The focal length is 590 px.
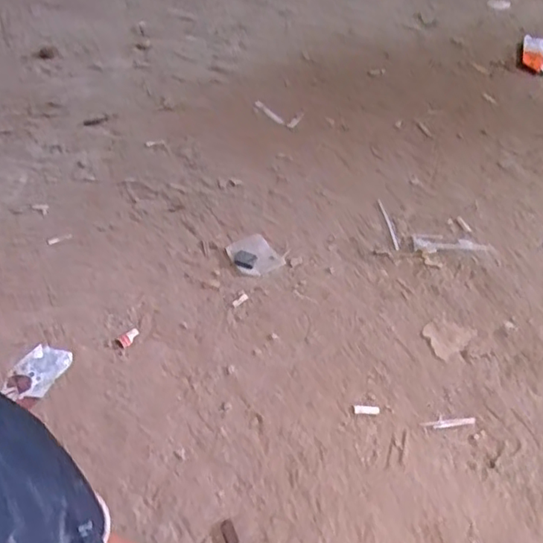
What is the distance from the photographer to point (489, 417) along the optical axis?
68.1 cm

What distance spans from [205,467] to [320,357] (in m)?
0.190

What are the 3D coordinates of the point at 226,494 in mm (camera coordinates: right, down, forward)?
(-46, 231, 618)

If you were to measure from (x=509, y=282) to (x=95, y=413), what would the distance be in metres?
0.559

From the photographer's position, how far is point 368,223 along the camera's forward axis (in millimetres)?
872

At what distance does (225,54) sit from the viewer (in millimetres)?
1145

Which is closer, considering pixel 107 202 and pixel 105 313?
pixel 105 313

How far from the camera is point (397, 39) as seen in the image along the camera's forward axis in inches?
48.90

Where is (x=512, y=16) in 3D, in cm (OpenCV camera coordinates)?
(50.9, -54.0, 122.7)

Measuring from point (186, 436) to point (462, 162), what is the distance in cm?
62.6

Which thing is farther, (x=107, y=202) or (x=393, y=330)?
(x=107, y=202)

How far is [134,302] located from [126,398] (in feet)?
0.448

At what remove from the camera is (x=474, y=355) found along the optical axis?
2.401 ft

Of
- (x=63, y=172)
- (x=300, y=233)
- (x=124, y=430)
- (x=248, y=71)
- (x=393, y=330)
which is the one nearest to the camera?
(x=124, y=430)

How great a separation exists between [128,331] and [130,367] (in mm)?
51

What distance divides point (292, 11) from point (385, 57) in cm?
23.6

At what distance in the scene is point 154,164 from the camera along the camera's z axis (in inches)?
38.30

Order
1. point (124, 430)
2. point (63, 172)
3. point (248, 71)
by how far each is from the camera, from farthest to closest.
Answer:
point (248, 71) > point (63, 172) > point (124, 430)

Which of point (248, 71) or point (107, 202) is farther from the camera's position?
point (248, 71)

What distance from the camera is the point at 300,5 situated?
129.0 centimetres

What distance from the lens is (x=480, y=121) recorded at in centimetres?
103.3

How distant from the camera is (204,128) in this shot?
100.8 cm

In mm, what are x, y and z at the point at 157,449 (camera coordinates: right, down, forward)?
(-124, 194, 652)
